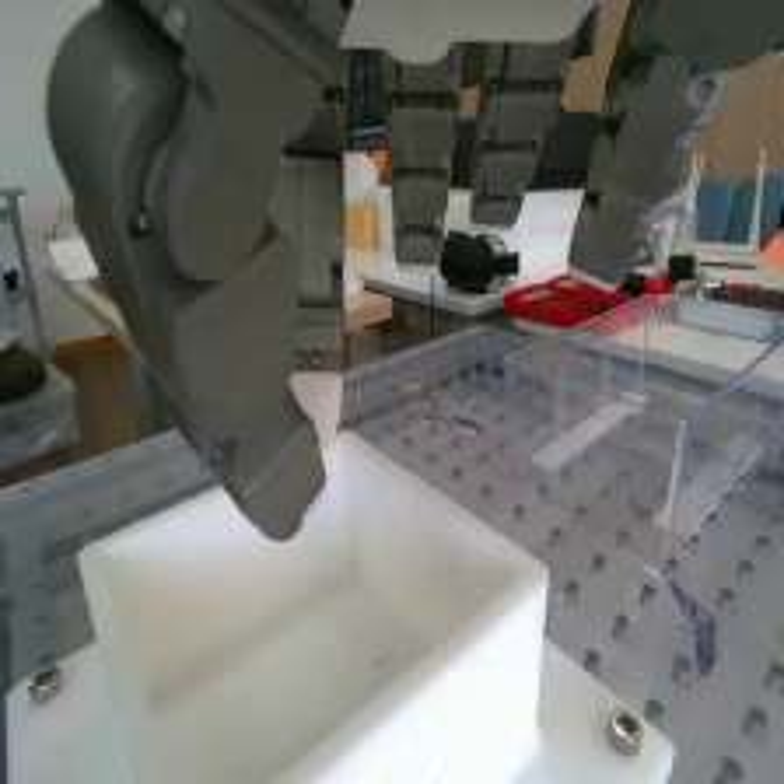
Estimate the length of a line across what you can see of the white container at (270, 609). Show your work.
True span ~ 13.6 cm
Edges: (92, 609), (544, 609)
Apparent span = 544 - 92 = 452 px
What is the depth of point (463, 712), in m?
0.126
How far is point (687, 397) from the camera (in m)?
0.372
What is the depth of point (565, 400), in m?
0.315
